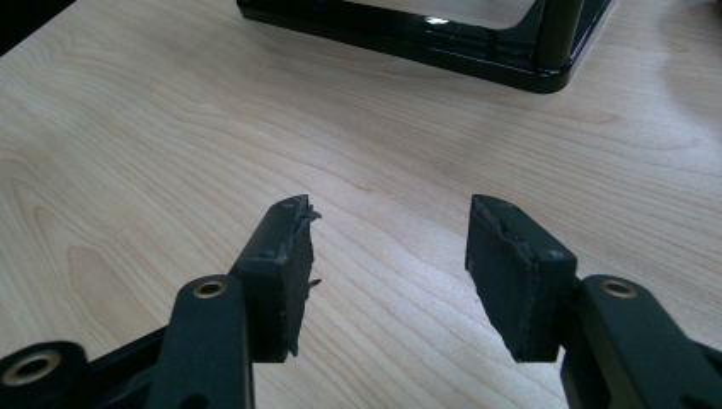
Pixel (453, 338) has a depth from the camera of 0.15m.
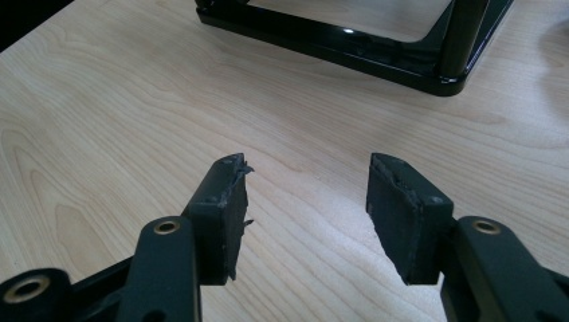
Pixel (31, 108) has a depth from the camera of 0.31m.
